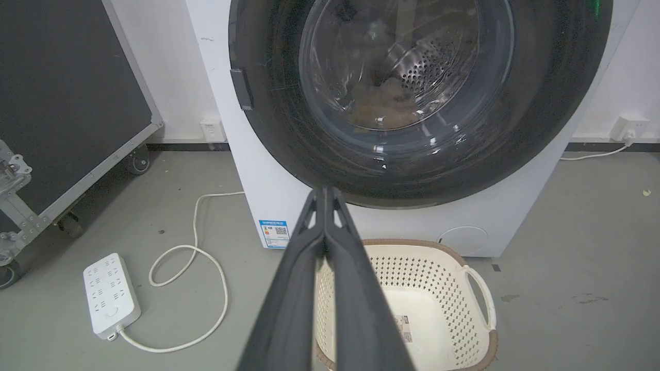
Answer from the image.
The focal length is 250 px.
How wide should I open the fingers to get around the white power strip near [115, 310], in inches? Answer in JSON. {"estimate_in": 4.4}
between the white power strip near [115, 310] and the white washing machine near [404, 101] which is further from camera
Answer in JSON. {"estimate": "white power strip"}
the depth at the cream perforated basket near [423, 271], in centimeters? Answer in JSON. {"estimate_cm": 56.3}
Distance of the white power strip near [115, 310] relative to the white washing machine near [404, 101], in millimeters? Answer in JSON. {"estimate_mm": 787}
